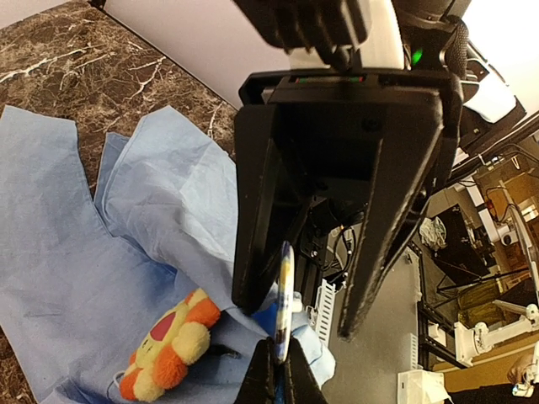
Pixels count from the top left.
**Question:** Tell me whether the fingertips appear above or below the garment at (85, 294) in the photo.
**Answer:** below

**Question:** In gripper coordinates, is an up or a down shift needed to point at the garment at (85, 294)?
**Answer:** down

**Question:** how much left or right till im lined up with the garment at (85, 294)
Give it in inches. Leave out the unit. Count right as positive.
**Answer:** -8.2

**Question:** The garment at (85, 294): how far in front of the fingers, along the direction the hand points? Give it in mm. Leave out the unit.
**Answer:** 144

